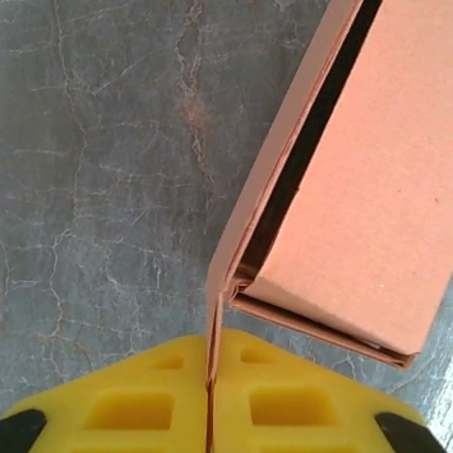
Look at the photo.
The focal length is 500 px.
1. teleop check: sideways distance from claw to the paper box near (438, 93)?
Right: 5.0 cm.
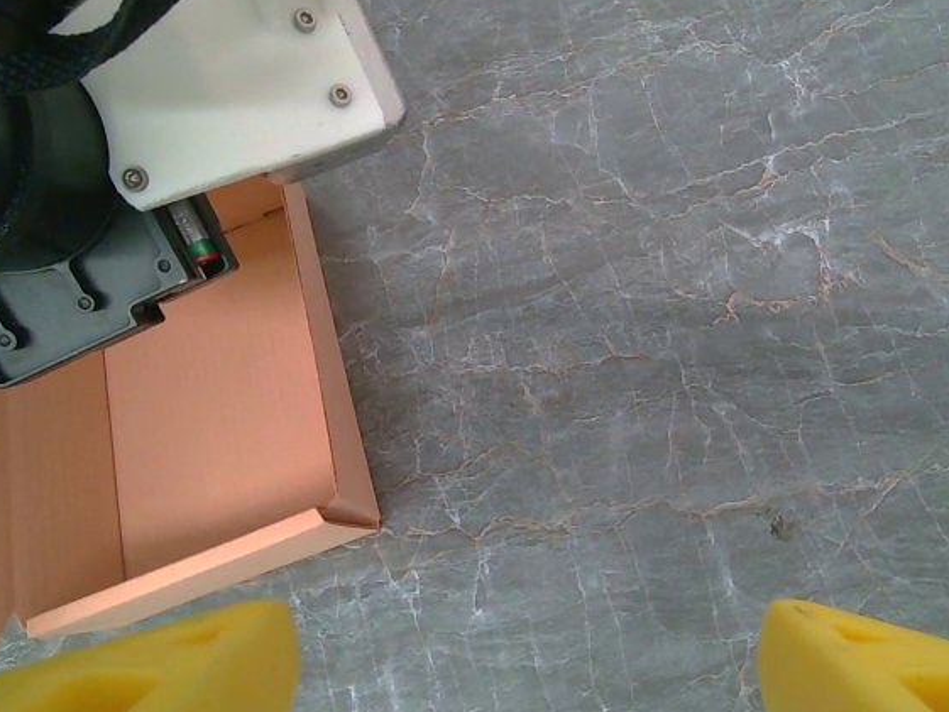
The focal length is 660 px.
2. teleop check: sideways distance from claw to the box near (213, 455)?
Left: 11.5 cm.
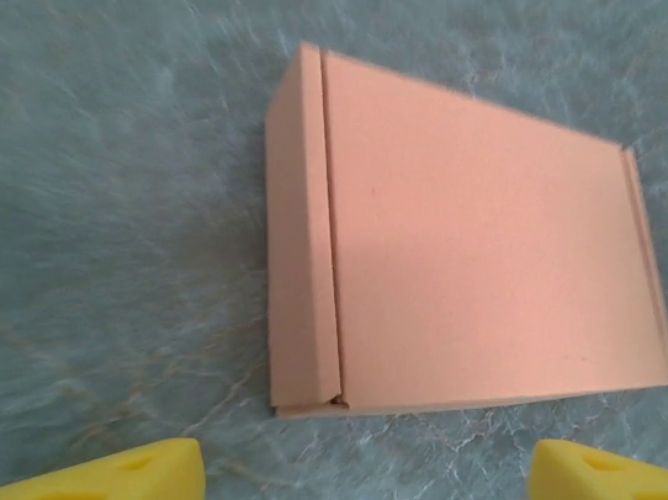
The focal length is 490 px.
3. teleop check: sideways distance from claw to the box near (465, 251)?
Right: 3.0 cm.
